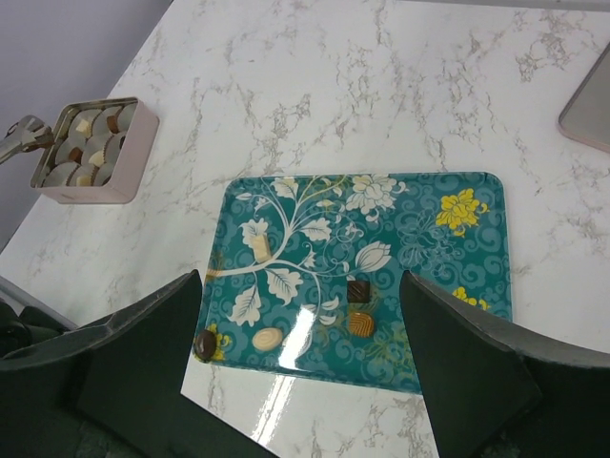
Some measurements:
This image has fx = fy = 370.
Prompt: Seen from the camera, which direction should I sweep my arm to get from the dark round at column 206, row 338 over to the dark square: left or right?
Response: right

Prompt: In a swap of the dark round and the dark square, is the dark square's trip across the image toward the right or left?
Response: left

